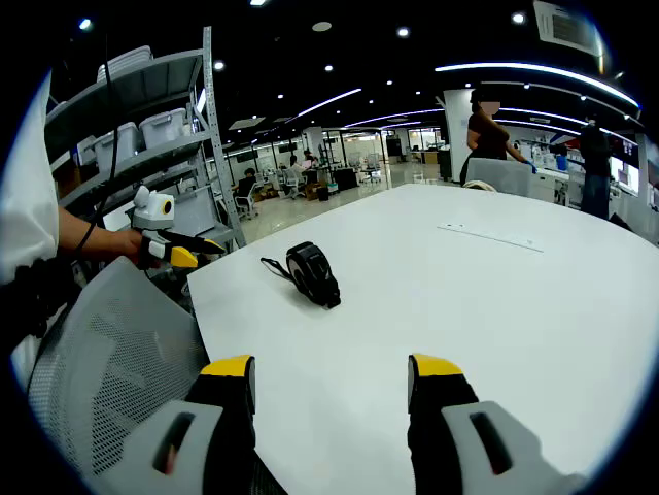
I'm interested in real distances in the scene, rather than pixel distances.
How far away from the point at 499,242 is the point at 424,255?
20.3 cm

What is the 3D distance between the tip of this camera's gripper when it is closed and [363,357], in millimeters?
123

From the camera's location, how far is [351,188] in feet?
16.50

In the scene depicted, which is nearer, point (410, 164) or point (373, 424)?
point (373, 424)

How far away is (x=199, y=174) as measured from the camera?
128.3 centimetres

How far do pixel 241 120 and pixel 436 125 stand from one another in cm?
532.4

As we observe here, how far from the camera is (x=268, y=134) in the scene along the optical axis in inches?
203.57

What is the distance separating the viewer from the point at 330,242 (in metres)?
0.56

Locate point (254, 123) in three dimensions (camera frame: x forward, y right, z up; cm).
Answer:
(482.5, -210.1, 357.7)

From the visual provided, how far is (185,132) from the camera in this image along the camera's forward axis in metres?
0.81

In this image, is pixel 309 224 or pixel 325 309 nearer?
pixel 325 309

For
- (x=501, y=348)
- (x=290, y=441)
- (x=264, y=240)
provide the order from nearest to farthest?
1. (x=290, y=441)
2. (x=501, y=348)
3. (x=264, y=240)

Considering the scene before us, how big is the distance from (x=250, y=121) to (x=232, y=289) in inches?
229.70

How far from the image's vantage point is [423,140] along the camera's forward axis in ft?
16.68

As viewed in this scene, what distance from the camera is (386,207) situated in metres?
0.76

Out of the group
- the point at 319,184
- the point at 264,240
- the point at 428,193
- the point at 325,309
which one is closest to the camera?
the point at 325,309

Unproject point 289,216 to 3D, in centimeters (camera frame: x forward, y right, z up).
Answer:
(386.1, -77.9, 72.6)

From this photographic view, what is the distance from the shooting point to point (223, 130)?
4.63 metres

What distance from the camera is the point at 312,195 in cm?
481.9

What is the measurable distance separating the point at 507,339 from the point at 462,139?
555.9 cm

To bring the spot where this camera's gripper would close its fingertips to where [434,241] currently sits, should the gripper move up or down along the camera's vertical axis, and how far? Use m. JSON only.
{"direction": "up", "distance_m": 0.094}

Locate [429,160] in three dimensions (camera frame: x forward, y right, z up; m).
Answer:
(5.266, 2.719, 2.680)

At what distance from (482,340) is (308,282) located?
25.7cm

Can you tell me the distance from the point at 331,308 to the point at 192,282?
0.41 meters

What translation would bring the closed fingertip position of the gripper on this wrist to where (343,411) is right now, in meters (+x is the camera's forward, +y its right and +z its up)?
(0.047, 0.006, -0.089)

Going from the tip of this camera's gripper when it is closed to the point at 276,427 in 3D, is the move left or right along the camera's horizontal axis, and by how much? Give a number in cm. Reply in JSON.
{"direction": "left", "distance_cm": 5.9}
